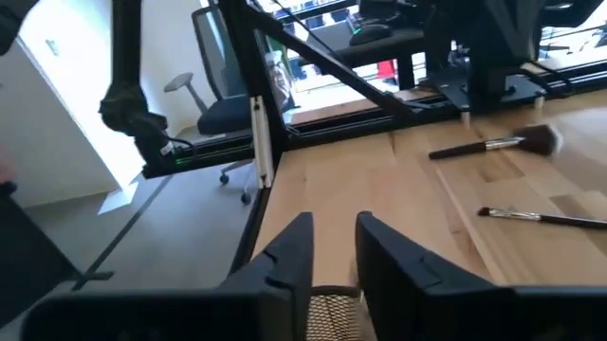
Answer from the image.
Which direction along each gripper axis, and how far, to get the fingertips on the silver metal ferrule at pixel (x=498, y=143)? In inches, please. 9.4 in right, 2.0 in down, 11.8 in forward.
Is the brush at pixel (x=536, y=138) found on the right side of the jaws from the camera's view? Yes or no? Yes.
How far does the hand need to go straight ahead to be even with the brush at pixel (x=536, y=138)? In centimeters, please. Roughly 28.1 cm.
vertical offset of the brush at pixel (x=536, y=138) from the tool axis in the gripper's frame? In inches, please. 1.6 in down.
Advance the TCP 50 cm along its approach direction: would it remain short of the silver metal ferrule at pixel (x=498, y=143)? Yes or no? No.
